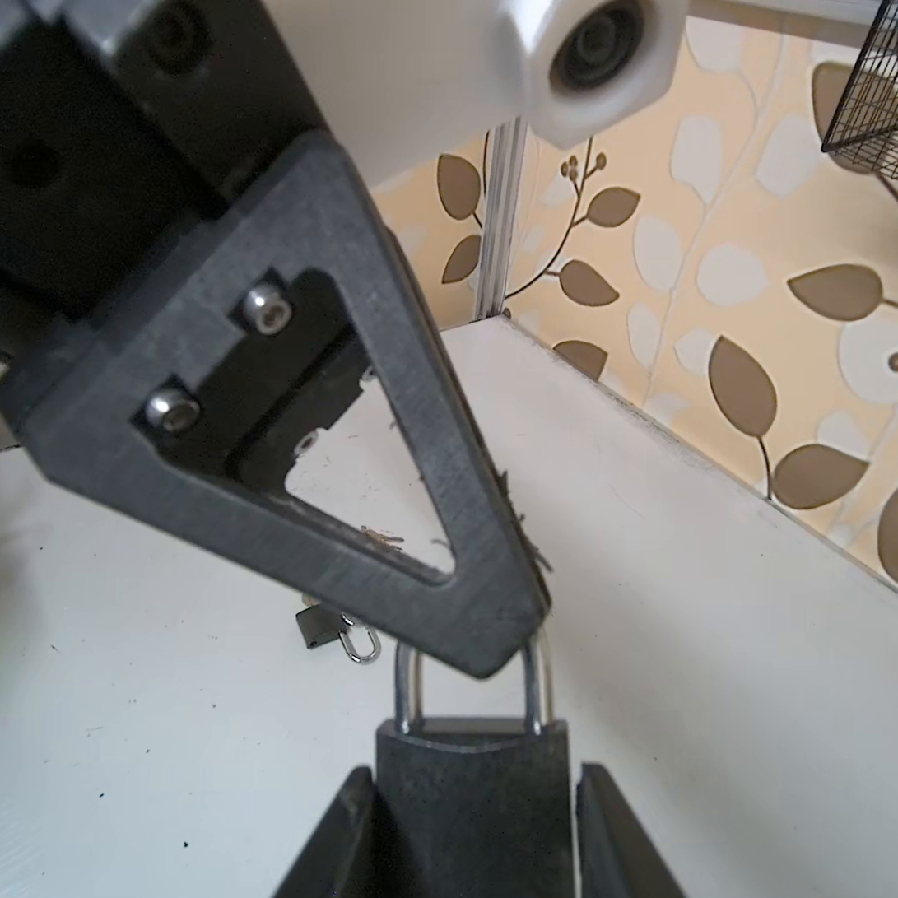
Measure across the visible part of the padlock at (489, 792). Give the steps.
Real size: about 2.9 cm
Edges: (377, 794), (569, 791)
Size in pixels = sqrt((569 - 377)^2 + (794 - 791)^2) = 192 px
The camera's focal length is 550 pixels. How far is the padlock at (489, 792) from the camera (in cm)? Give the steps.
Distance from the camera = focal length * real size / size in pixels = 550 * 2.9 / 192 = 8.3 cm
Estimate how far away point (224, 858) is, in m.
0.327
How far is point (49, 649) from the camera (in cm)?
40.5
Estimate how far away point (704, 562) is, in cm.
55.2
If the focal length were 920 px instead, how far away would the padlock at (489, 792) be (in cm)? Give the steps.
Distance from the camera = focal length * real size / size in pixels = 920 * 2.9 / 192 = 13.9 cm
